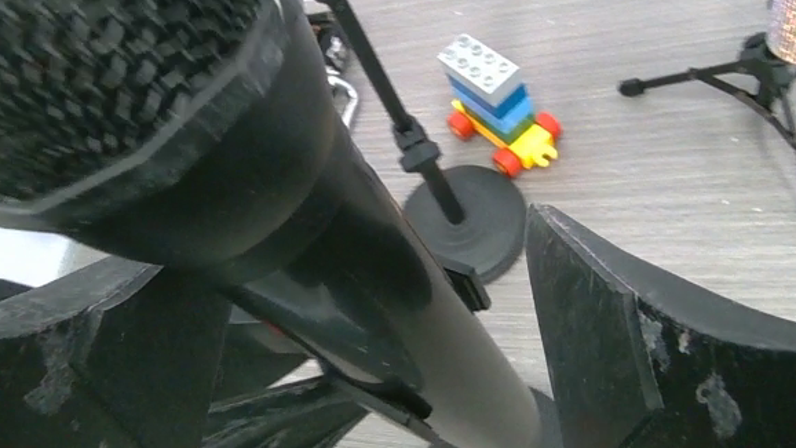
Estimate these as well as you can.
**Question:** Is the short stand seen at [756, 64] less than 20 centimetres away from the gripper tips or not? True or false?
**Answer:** false

